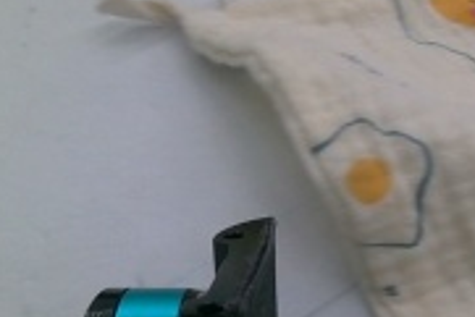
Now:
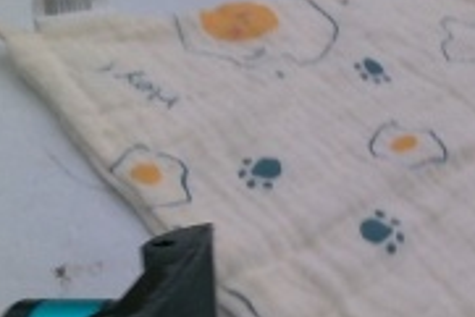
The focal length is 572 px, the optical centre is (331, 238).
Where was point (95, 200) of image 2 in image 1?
out of view
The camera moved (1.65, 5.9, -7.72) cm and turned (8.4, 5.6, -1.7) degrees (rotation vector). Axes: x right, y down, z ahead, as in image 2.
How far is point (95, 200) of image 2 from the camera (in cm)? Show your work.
Same point in image 1: out of view, so can't triangulate
Estimated depth ≈ 17.7 cm
